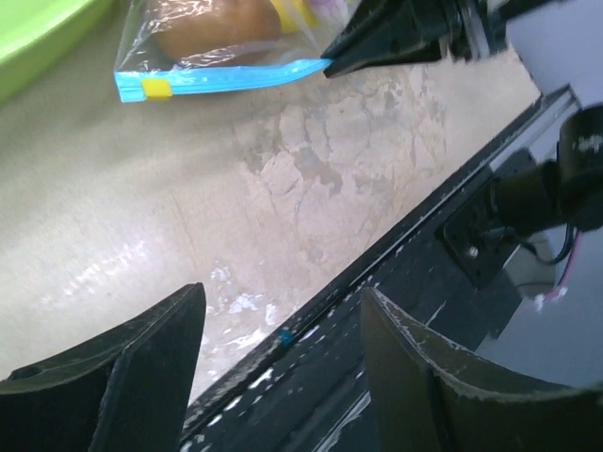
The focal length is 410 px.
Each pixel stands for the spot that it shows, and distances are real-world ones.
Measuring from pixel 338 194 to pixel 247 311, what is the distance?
123 millimetres

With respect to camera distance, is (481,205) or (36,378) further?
(481,205)

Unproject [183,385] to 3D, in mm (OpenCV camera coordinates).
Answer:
(-35, 48, 121)

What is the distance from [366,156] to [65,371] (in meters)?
0.32

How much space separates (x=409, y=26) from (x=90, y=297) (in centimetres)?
22.6

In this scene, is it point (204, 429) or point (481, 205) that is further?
point (481, 205)

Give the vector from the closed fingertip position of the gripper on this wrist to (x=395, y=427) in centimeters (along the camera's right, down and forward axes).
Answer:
(2.9, 2.2, -5.4)

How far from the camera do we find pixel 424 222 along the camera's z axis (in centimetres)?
36.9

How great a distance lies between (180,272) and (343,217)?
0.451ft

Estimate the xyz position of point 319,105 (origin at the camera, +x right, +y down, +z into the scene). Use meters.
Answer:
(0.016, -0.103, 0.349)

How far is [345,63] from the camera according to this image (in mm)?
263

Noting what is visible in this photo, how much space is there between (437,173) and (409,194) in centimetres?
5.1

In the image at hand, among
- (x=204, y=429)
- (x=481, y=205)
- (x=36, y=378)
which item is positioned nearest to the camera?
(x=36, y=378)

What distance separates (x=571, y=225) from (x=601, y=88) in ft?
1.15

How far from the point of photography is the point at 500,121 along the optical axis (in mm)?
484

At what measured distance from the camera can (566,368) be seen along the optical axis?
0.40 metres

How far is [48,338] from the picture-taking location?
0.21 meters

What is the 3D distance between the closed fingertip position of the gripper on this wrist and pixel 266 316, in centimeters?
13.2

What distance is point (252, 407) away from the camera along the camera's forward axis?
0.821ft

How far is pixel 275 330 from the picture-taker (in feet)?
0.90

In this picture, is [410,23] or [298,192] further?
[298,192]

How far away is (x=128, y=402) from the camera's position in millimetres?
83

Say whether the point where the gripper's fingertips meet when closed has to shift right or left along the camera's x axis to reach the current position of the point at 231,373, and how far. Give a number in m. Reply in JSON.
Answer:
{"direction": "left", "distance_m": 0.037}

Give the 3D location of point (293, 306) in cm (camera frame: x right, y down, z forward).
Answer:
(-0.6, 5.7, 28.6)

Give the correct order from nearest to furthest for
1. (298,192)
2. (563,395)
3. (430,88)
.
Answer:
(563,395) → (298,192) → (430,88)

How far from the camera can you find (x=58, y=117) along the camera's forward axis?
0.803 feet

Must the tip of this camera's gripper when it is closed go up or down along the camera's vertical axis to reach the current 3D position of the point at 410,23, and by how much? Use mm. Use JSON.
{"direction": "up", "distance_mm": 129}
